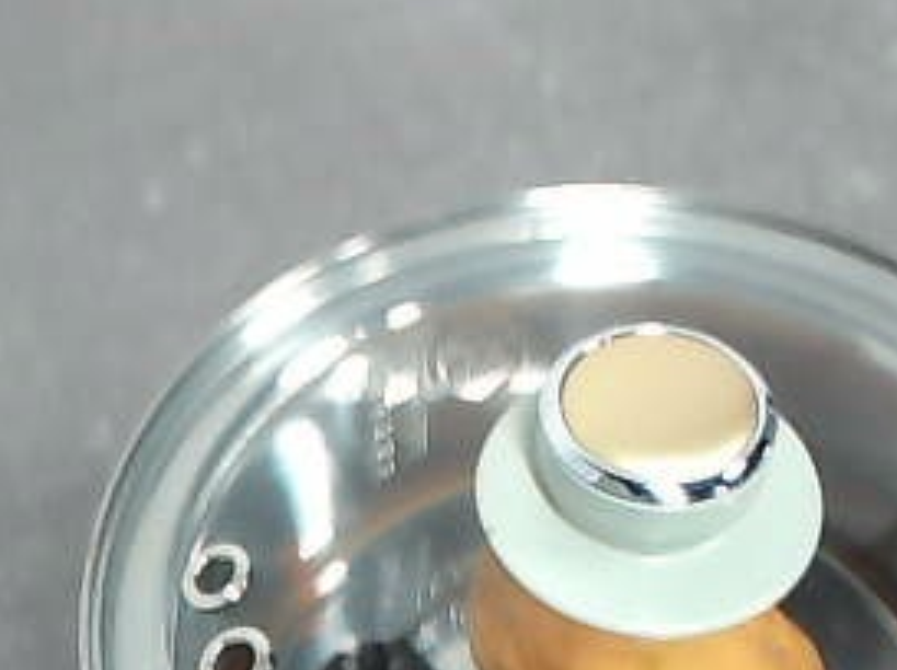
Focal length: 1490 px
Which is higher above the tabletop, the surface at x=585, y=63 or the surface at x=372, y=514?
The surface at x=372, y=514

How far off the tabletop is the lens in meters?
0.420 m

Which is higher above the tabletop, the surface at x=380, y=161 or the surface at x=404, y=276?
The surface at x=404, y=276

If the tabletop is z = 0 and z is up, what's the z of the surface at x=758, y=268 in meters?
0.133 m

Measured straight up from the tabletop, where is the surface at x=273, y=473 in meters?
0.119 m

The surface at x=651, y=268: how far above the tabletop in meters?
0.130 m

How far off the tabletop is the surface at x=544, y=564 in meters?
0.169 m

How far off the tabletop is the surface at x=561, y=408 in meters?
0.195 m

